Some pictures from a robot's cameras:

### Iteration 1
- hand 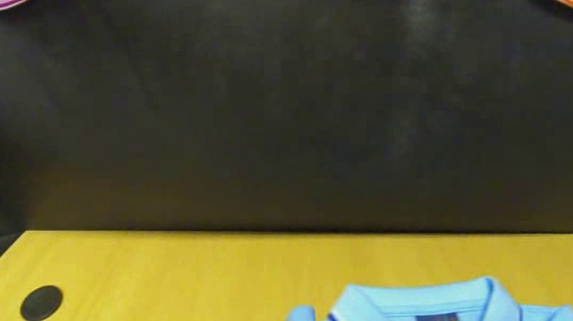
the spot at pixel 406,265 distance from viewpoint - 28.7 cm
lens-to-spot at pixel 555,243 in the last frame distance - 30.8 cm
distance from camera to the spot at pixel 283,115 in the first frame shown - 27.5 cm

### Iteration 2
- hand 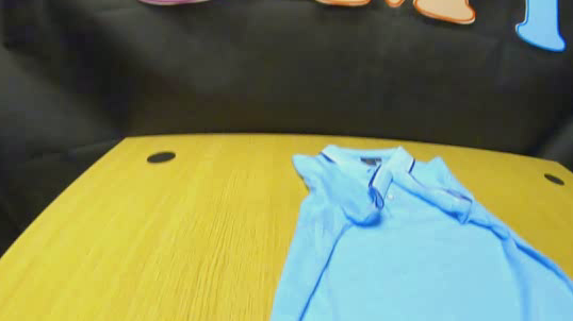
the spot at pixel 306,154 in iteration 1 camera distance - 29.3 cm
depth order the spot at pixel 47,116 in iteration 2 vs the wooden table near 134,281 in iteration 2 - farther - the spot at pixel 47,116 in iteration 2

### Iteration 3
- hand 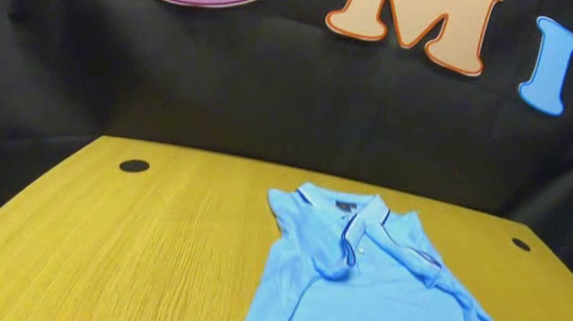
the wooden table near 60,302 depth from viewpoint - 24.3 cm
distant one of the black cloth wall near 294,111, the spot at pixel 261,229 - the black cloth wall near 294,111

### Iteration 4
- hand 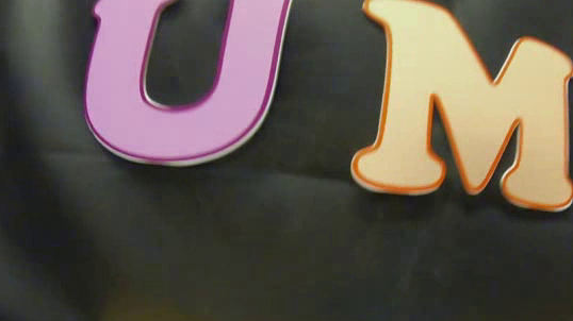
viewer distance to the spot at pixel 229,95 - 37.0 cm
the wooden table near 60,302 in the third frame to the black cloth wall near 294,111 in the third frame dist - 51.3 cm
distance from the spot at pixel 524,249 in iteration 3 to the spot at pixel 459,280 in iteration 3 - 30.8 cm
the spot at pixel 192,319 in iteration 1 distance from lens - 22.9 cm
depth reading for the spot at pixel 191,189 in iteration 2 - 47.5 cm
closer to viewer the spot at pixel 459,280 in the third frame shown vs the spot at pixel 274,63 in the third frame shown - the spot at pixel 459,280 in the third frame shown
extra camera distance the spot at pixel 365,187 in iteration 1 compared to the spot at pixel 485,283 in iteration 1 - 6.8 cm
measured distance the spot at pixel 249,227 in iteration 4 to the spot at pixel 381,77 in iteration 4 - 24.6 cm
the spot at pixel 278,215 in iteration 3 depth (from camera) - 47.2 cm
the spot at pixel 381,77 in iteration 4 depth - 36.7 cm
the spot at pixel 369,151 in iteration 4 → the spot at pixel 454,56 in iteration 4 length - 17.7 cm
